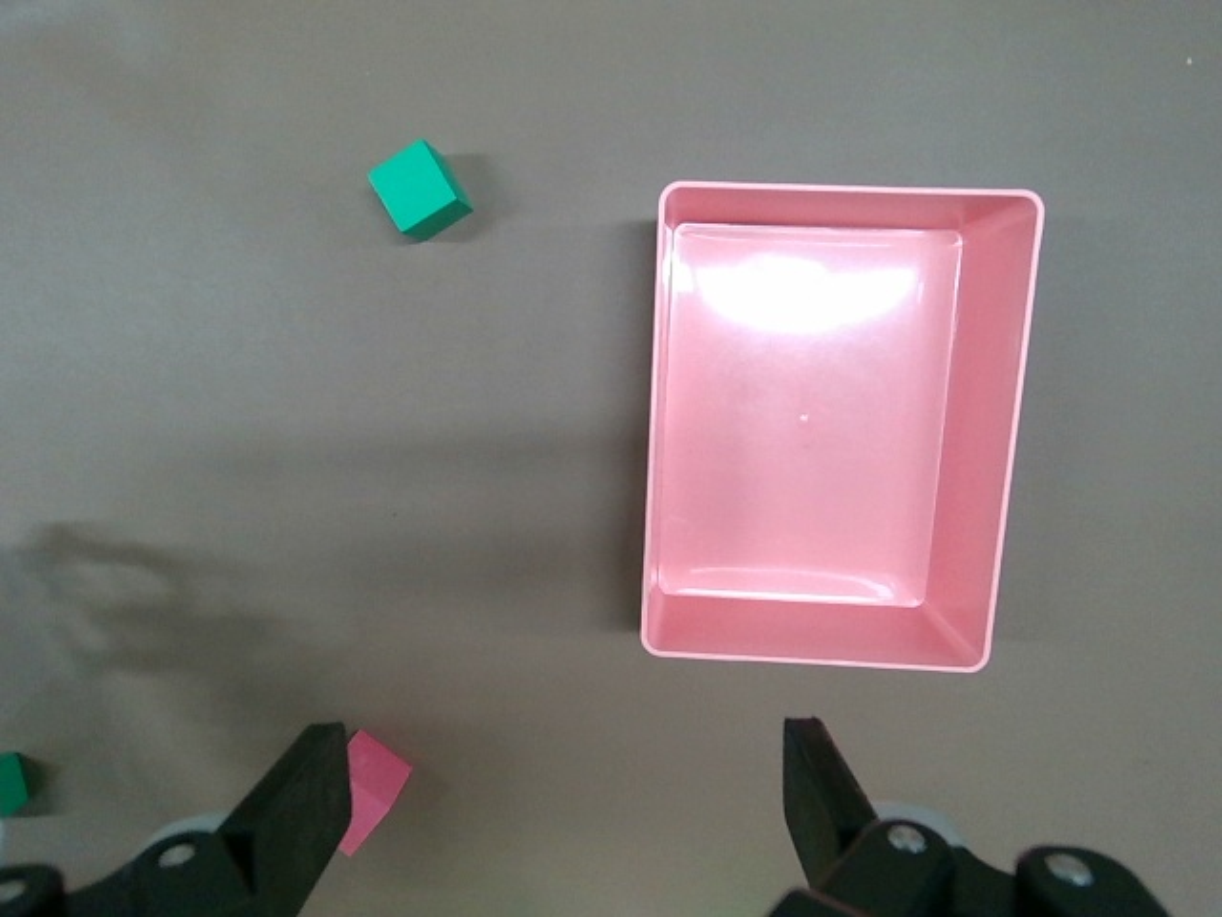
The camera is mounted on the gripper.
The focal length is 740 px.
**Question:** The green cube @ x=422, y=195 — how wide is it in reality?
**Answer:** 2.1 inches

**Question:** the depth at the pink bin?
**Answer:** 22.6 inches

